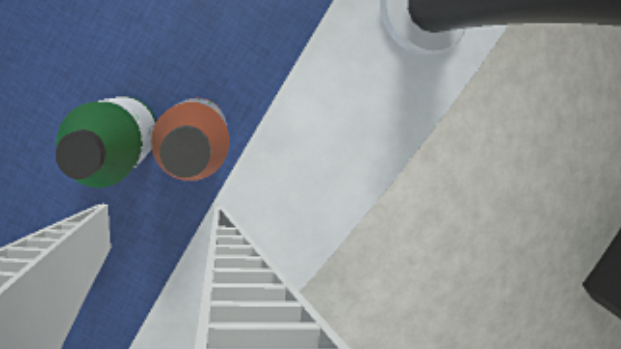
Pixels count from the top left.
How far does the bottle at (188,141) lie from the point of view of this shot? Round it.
25 cm
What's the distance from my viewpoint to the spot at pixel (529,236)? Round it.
151 cm
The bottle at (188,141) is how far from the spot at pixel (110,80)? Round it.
18 cm
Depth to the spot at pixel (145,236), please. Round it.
40 cm
